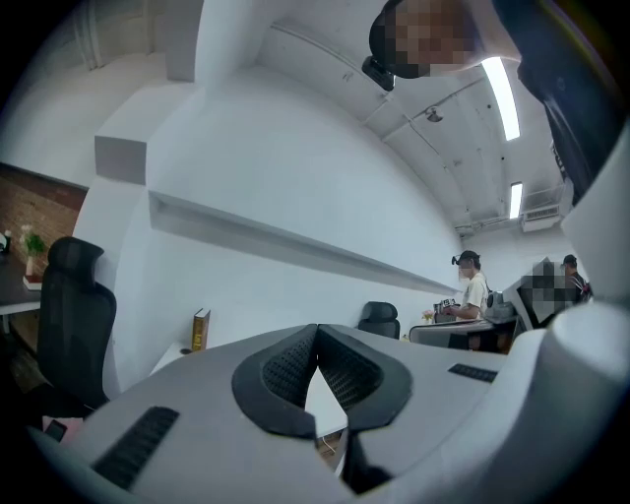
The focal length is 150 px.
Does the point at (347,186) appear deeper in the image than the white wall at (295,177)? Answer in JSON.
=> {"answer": true}
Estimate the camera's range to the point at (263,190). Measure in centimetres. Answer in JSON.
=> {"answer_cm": 73.9}
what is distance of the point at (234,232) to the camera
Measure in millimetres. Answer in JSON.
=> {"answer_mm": 784}
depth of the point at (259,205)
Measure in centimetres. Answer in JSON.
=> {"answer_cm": 72.1}
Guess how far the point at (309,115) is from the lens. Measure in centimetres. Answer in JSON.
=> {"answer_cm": 99.0}
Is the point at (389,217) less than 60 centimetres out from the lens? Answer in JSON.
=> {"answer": false}
